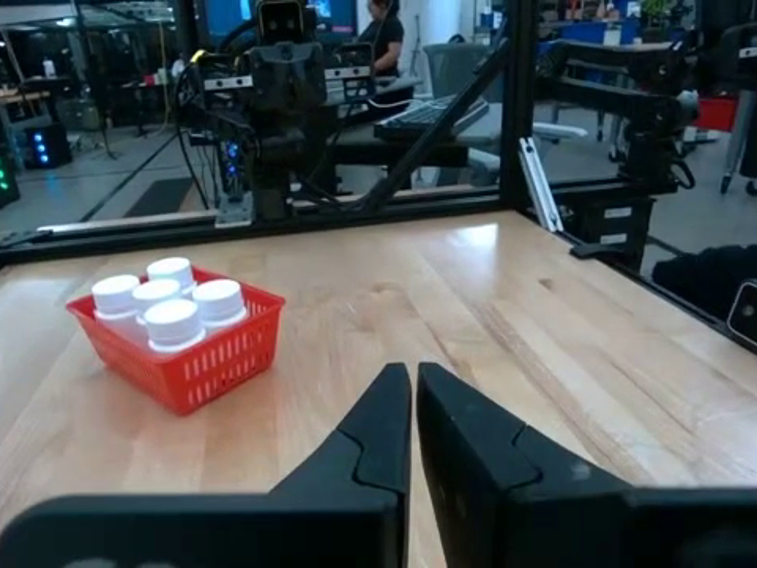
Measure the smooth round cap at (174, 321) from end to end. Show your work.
Real span ≈ 3.6 cm
Edge pixels: (147, 331), (198, 314)
Apparent span = √((198 − 147)² + (331 − 314)²) = 54 px
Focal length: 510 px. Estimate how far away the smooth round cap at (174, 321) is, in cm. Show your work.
Distance = focal length × real span ÷ apparent span = 510 × 3.6 ÷ 54 = 34.0 cm
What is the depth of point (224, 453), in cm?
33.1
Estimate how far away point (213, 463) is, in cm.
32.4
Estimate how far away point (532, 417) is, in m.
0.35
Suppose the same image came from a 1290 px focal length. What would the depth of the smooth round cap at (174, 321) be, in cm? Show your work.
Distance = focal length × real span ÷ apparent span = 1290 × 3.6 ÷ 54 = 86.0 cm
